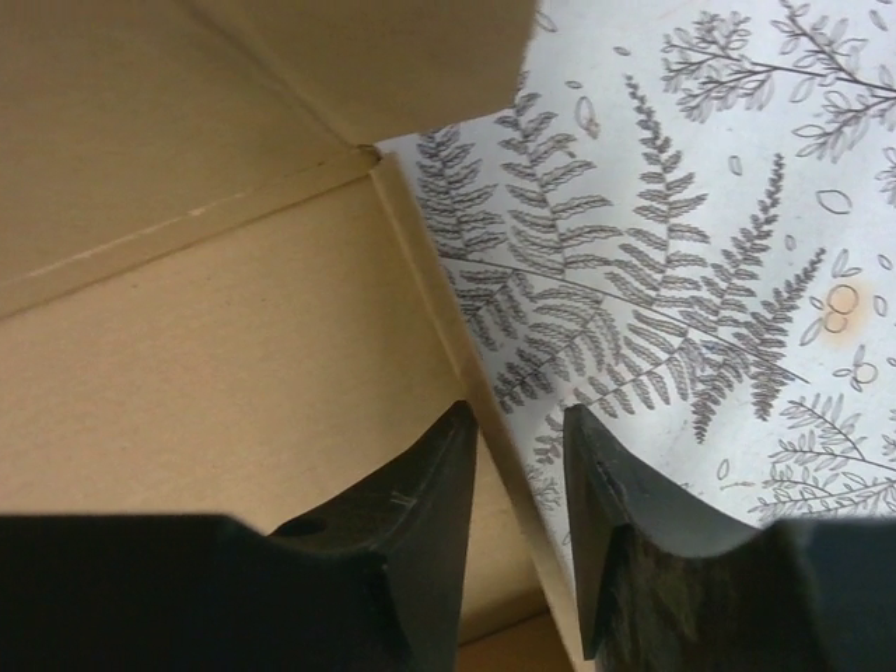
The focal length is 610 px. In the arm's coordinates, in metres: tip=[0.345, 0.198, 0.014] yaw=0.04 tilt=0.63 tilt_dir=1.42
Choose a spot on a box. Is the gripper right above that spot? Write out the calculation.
Box: pixel (192, 346)
Where the gripper would land: (514, 402)
Offset right in the image ≈ -0.082 m
Offset up in the image ≈ 0.015 m
Image right, in the arm's axes = (cos(yaw), sin(yaw)) = (cos(0.04), sin(0.04)) = (0.999, 0.040)
Image up, in the arm's axes = (-sin(yaw), cos(yaw)) = (-0.040, 0.999)
Move = offset right · image right + offset up · image up = -0.082 · (0.999, 0.040) + 0.015 · (-0.040, 0.999) = (-0.083, 0.012) m
Target = tip + move = (0.345, 0.198) + (-0.083, 0.012) = (0.262, 0.210) m
Length of the move = √((-0.083)² + 0.012²) = 0.084 m
Lined up (within 0.02 m)? 0.084 ≥ 0.02, so no
